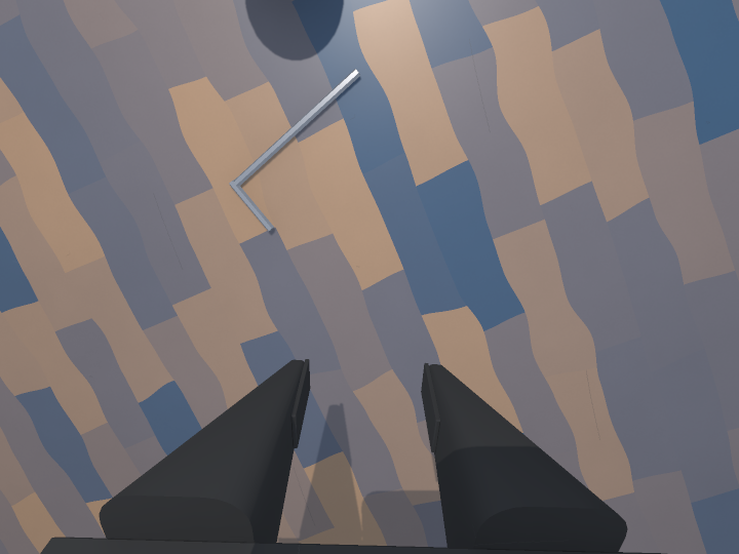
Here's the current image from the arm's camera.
the hex key seen at 282,142 to the spot at 401,72 dist:
58 millimeters
the hex key seen at 282,142 z distance from camera:
165 millimeters
the spot at 573,411 camera range:
182 millimeters
depth at the spot at 531,183:
163 millimeters
depth of the spot at 215,398:
197 millimeters
the spot at 401,72 camera distance:
158 millimeters
range to the spot at 138,1:
161 millimeters
